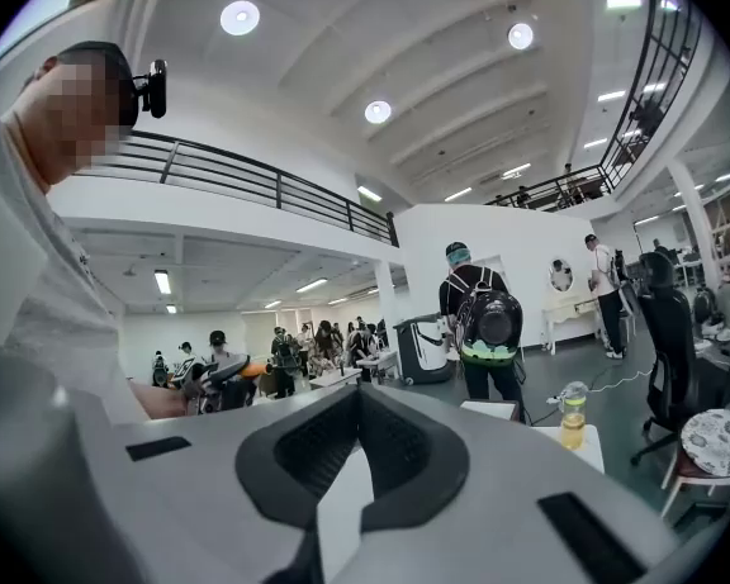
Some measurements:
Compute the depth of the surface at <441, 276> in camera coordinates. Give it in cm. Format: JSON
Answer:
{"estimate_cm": 396.3}
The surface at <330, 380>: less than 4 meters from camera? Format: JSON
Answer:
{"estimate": true}
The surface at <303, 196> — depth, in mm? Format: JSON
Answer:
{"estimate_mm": 3011}
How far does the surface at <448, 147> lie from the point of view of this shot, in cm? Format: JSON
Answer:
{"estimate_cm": 517.3}
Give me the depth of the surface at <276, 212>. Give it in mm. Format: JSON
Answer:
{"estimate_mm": 2286}
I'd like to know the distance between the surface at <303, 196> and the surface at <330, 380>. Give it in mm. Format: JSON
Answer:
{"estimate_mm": 2972}
